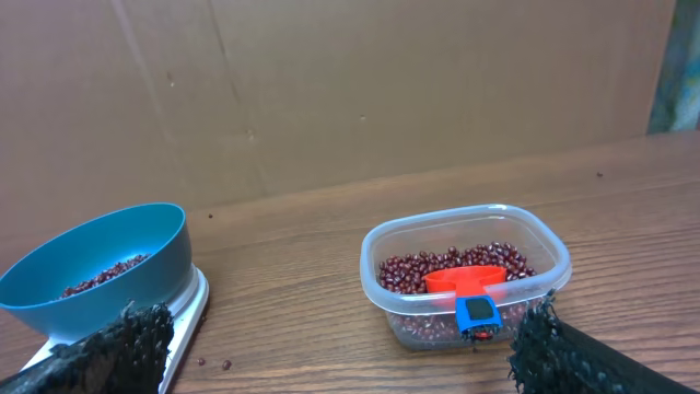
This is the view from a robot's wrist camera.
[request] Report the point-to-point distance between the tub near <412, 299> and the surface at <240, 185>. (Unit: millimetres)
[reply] 471
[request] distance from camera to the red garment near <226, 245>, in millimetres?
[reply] Not in frame
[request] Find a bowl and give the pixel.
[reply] <104, 268>
